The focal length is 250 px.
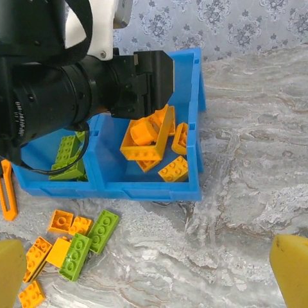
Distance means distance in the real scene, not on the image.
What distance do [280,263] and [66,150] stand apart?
46.2cm

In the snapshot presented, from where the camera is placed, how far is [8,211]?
0.462m

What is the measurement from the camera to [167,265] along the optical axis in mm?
347

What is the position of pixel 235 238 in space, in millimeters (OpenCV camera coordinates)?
(111, 116, 345)

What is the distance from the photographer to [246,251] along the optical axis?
0.332 metres

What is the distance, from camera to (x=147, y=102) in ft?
0.827

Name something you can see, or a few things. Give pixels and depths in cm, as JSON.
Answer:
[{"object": "loose legos", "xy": [77, 241], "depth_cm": 37.9}]

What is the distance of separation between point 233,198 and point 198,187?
77 millimetres

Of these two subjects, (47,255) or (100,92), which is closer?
(100,92)

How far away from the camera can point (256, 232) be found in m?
0.342

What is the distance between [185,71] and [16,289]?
42.4 cm

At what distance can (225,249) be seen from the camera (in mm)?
340

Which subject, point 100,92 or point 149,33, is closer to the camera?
point 100,92

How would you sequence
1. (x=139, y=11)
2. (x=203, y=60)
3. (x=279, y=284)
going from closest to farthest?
(x=279, y=284) → (x=139, y=11) → (x=203, y=60)

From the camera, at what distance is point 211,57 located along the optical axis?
0.583 m

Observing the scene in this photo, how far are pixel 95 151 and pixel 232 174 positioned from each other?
0.216m

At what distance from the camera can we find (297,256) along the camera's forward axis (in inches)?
3.16

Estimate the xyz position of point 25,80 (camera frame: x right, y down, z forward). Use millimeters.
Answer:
(-86, -49, 163)
